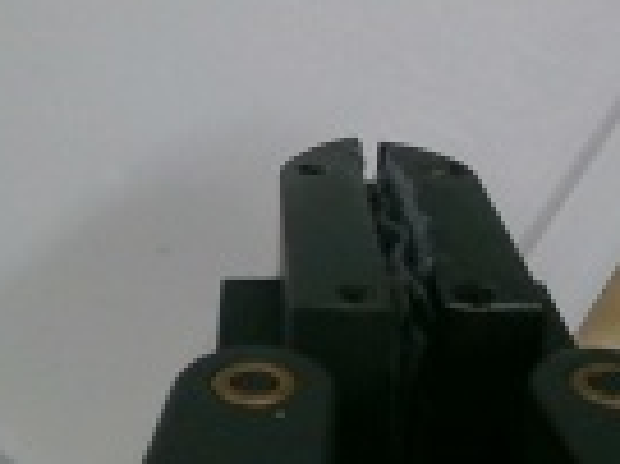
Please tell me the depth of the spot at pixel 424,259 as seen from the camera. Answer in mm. around 86 mm
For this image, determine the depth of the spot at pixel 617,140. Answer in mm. around 123 mm
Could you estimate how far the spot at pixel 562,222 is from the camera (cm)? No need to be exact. around 10 cm
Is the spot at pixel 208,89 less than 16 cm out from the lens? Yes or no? yes
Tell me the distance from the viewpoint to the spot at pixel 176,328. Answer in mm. around 96 mm
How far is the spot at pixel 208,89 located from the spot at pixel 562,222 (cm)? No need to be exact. around 4 cm
